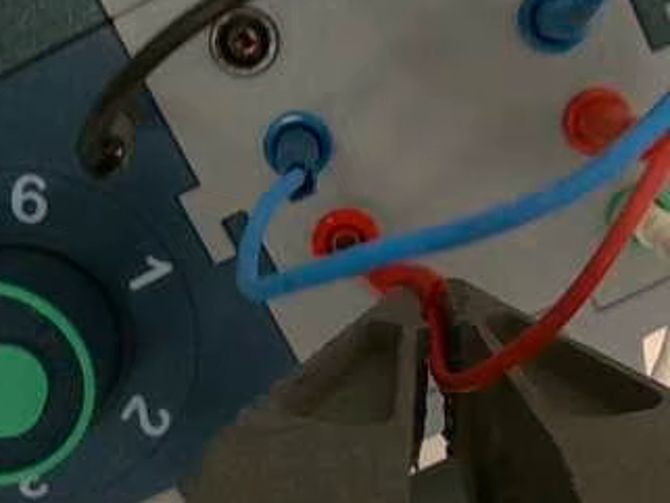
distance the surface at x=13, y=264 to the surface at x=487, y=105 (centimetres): 9.9
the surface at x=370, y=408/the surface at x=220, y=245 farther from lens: surface at x=220, y=245
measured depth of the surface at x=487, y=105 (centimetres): 17.7
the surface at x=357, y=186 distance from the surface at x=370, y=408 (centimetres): 9.4
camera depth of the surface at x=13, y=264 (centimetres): 17.9
